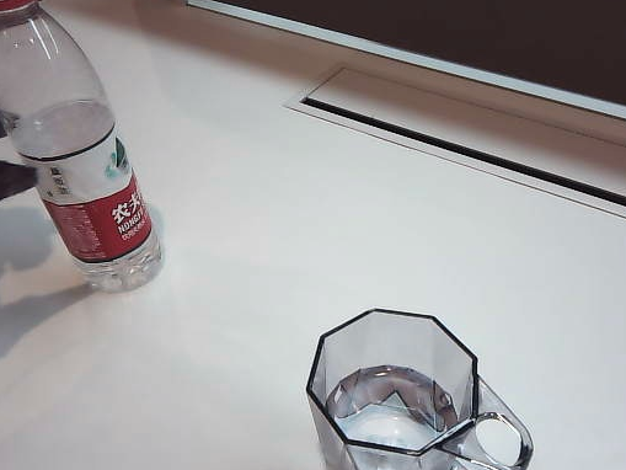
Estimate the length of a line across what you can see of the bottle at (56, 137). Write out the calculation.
True size ≈ 6.1 cm
Opposite edges: (19, 154), (112, 113)
Size in the image = √((112 - 19)² + (154 - 113)²) = 102 px
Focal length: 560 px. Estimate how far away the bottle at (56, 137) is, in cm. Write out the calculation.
Distance = focal length × true size / size in the image = 560 × 6.1 / 102 = 33.5 cm
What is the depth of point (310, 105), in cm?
62.9
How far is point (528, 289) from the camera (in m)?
0.43
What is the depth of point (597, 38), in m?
0.55
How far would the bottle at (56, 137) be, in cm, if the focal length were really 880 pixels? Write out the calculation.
Distance = focal length × true size / size in the image = 880 × 6.1 / 102 = 52.6 cm
